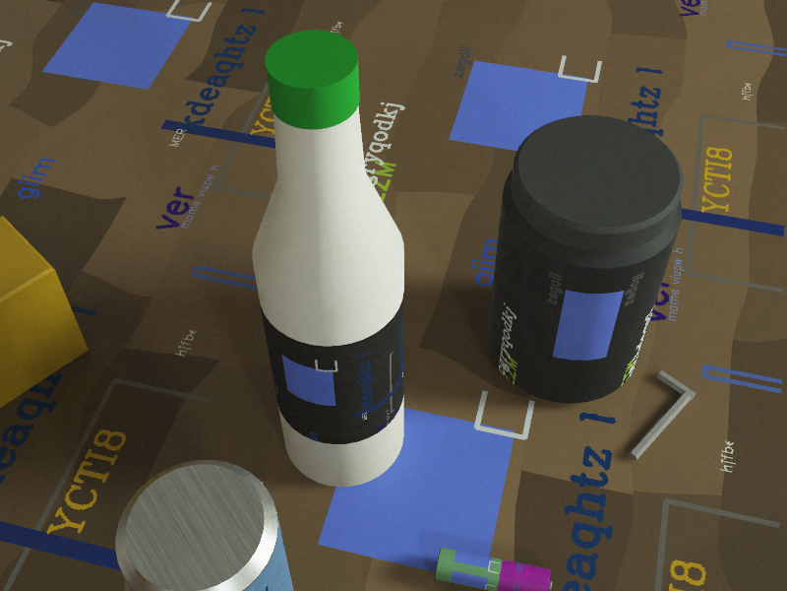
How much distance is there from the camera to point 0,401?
1.667 ft

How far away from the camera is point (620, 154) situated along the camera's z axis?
43.8 centimetres

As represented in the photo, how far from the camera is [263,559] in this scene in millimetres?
320

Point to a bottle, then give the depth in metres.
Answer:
(330, 272), 0.367 metres

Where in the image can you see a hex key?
(665, 417)

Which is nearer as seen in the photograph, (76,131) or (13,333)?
(13,333)

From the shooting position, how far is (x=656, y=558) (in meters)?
0.459

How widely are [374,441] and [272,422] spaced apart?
0.070 metres

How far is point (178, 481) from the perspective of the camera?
335mm

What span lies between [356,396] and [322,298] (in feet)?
0.219

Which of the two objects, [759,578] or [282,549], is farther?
[759,578]

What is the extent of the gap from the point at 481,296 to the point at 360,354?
0.551 ft

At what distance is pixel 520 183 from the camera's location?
1.404 ft

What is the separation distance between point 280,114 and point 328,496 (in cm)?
21.8

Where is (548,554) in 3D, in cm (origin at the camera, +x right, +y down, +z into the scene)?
(7.1, 11.9, 46.0)

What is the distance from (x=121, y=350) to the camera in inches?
21.06

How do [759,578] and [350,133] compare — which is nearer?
[350,133]

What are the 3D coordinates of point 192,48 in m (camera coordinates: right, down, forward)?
(-0.141, -0.172, 0.698)

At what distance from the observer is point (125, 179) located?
617mm
